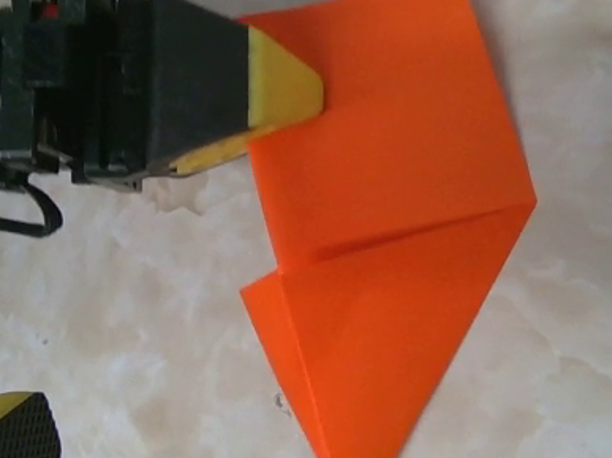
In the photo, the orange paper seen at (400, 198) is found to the right of the gripper.
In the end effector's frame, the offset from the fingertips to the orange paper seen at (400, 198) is 0.018 m to the right, 0.030 m down and 0.136 m forward.
